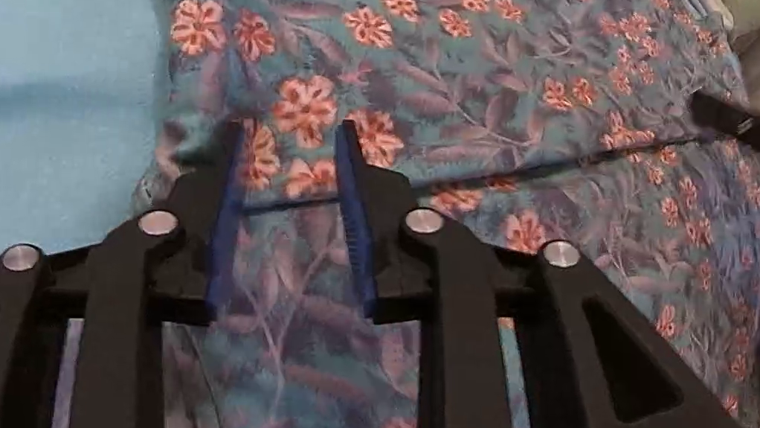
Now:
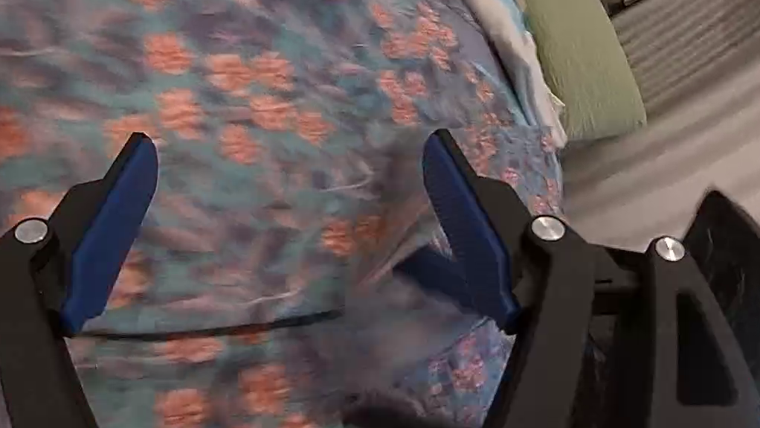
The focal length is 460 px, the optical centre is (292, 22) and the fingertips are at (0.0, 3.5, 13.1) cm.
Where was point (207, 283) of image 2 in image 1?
[458, 138]
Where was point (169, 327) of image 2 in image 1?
[435, 174]
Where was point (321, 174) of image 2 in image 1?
[529, 45]
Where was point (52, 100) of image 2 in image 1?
[292, 5]
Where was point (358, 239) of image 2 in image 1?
[575, 98]
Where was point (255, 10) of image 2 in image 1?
out of view
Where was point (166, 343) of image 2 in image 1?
[436, 191]
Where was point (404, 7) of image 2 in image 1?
out of view
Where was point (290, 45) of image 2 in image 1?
out of view
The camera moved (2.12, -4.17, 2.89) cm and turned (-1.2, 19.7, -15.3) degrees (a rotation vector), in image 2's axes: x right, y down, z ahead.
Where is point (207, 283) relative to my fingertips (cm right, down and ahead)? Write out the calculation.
In image 1: (458, 138)
Lens distortion: too large to triangulate
Estimated depth ≈ 13.3 cm
Right of the camera ≈ -2.8 cm
Down from the camera ≈ 8.7 cm
Offset = (right, down, depth) - fingertips = (-2.8, 8.7, 13.3) - (0.0, 3.5, 13.1) = (-2.8, 5.2, 0.2) cm
Would the fingertips close on that exact spot? no
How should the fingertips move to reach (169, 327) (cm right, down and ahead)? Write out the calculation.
In image 1: (435, 174)
Lens distortion: too large to triangulate
Estimated depth ≈ 11.5 cm
Right of the camera ≈ -3.8 cm
Down from the camera ≈ 9.4 cm
Offset = (right, down, depth) - fingertips = (-3.8, 9.4, 11.5) - (0.0, 3.5, 13.1) = (-3.8, 5.9, -1.6) cm
Would the fingertips close on that exact spot? no
